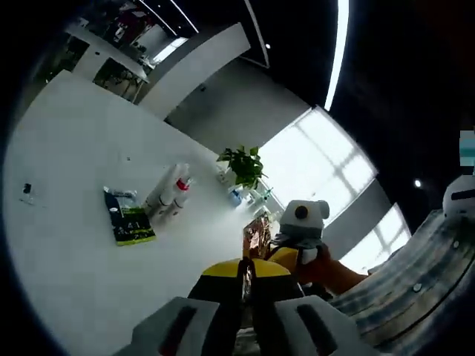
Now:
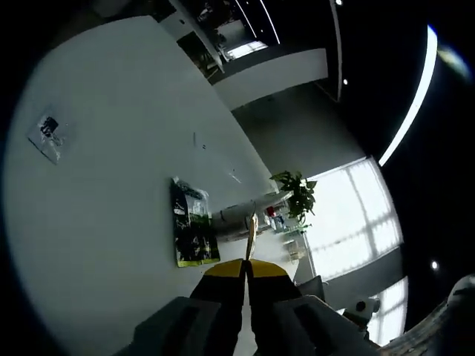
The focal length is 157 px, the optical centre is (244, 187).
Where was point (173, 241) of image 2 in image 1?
[112, 230]
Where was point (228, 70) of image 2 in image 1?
[153, 79]
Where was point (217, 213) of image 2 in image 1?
[144, 203]
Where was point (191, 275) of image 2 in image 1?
[131, 251]
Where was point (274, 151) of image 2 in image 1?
[221, 134]
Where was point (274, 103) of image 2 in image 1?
[207, 90]
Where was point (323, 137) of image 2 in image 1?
[264, 104]
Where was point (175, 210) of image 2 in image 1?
[110, 209]
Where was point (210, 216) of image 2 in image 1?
[140, 207]
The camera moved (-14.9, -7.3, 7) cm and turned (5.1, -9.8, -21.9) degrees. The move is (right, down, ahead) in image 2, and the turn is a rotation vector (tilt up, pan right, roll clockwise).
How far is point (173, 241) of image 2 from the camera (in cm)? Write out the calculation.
Match in image 1: (112, 230)
Lens distortion: too large to triangulate
Depth ≈ 21.2 cm
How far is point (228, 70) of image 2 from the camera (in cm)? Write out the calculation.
Match in image 1: (153, 79)
Lens distortion: too large to triangulate
Depth ≈ 203.7 cm
